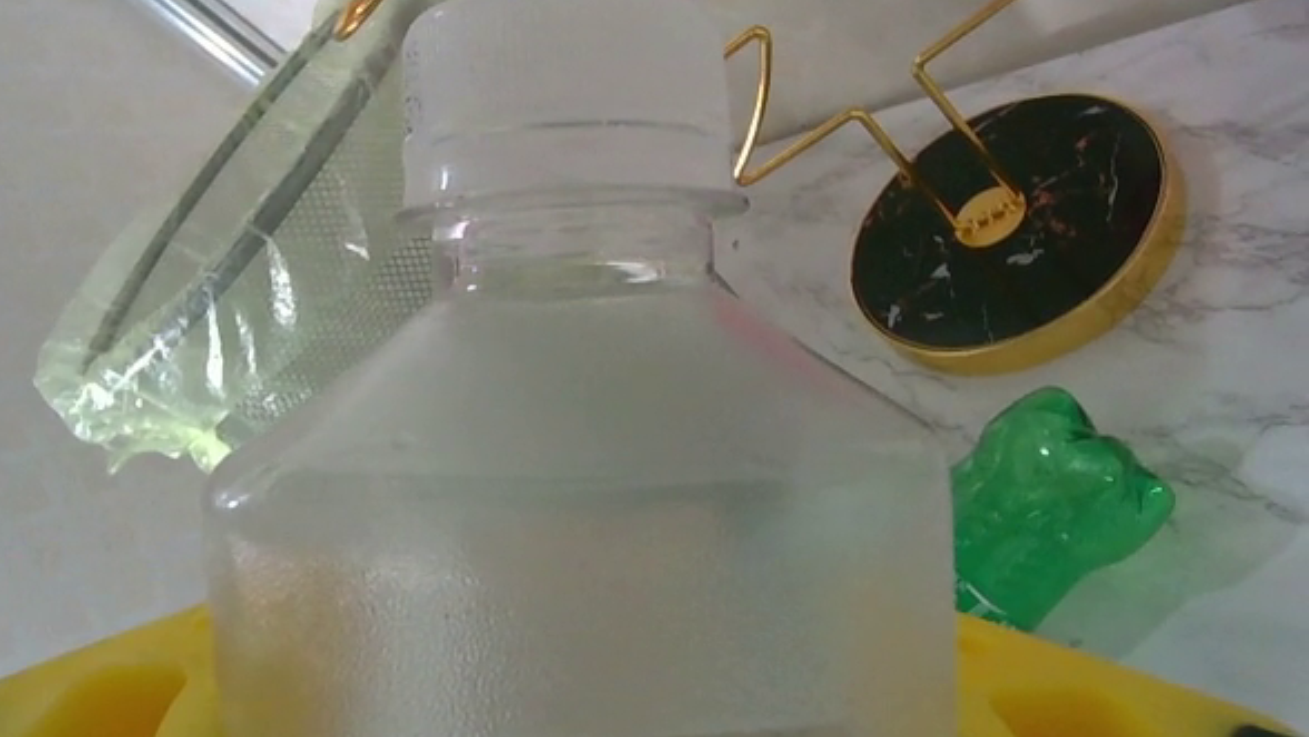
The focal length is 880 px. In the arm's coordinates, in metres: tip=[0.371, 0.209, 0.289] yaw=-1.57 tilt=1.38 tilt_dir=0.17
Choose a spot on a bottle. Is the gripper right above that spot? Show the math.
Bottle: at (593, 559)
Spot straight below the gripper: below the picture
Offset right in the picture ≈ 0.026 m
Offset up in the picture ≈ -0.017 m, after correcting for the viewing angle (in raw pixels, the point is above the landing spot)
Picture right, in the arm's axes = (cos(yaw), sin(yaw)) = (cos(-1.57), sin(-1.57)) = (0.001, -1.000)
Picture up, in the arm's axes = (-sin(yaw), cos(yaw)) = (1.000, 0.001)
Move = offset right * picture right + offset up * picture up = 0.026 * (0.001, -1.000) + (-0.017) * (1.000, 0.001) = (-0.017, -0.026) m
Target = tip + move = (0.371, 0.209) + (-0.017, -0.026) = (0.354, 0.183) m
Length of the move = sqrt((-0.017)^2 + (-0.026)^2) = 0.031 m
Lined up (within 0.02 m)? 0.031 >= 0.02, so no
